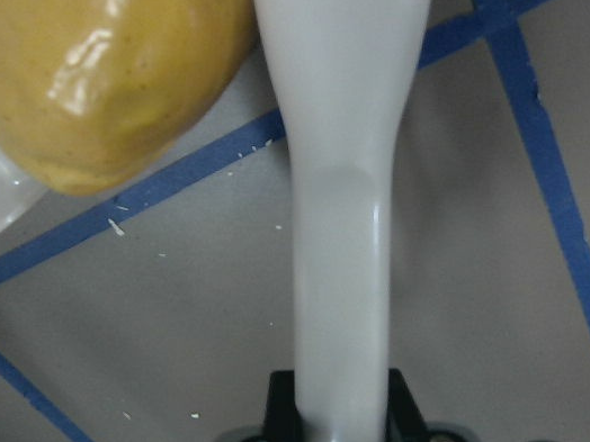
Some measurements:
[INFO] pixel (579, 188) rearward offset from pixel (327, 178) (mm): 64
[INFO] distance camera to pixel (367, 78) (mm): 111
[INFO] range delta pixel (177, 391) minus pixel (573, 29) (mm): 82
[INFO] pixel (76, 396) z-depth (mm): 242
[INFO] pixel (476, 363) depth (mm): 224
